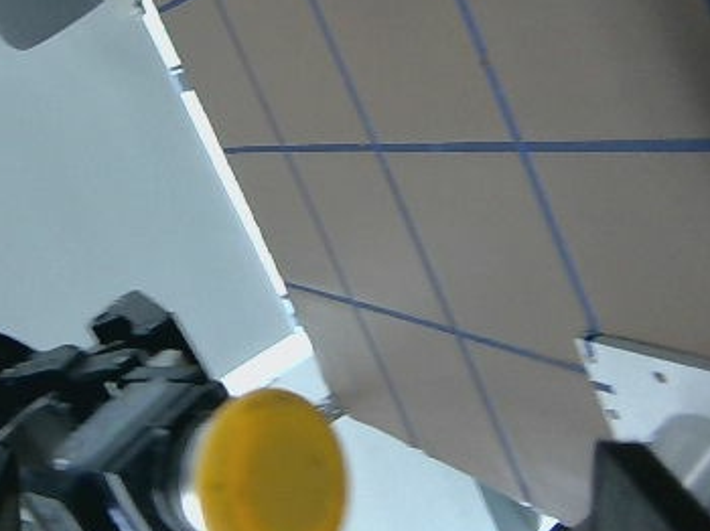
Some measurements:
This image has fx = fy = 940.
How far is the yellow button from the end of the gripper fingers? 11.1 cm
